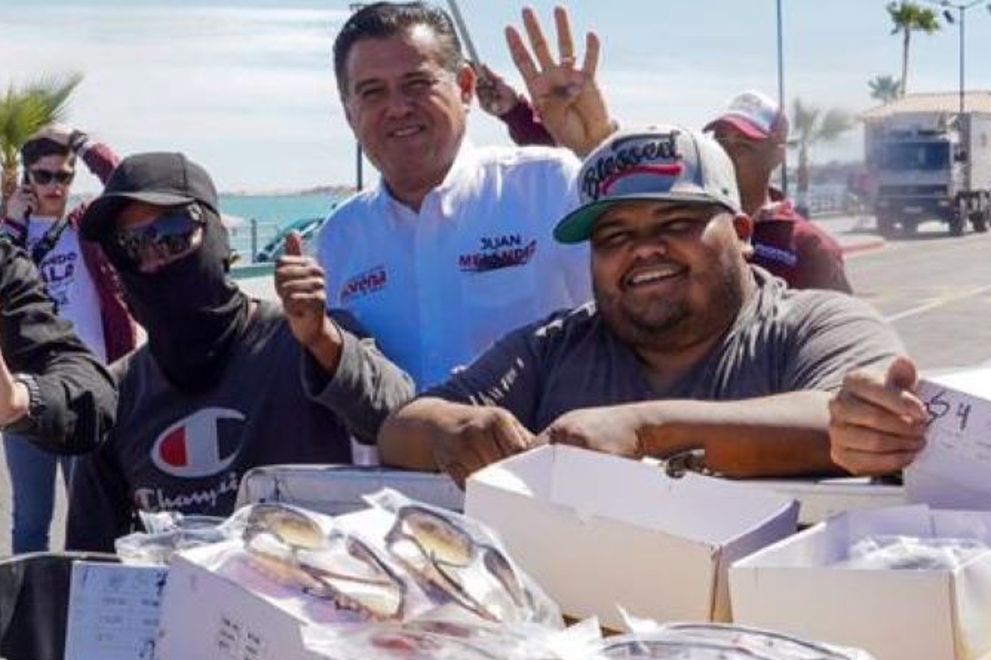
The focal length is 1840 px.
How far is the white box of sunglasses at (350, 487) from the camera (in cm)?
265.0
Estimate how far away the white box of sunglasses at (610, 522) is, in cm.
223.0
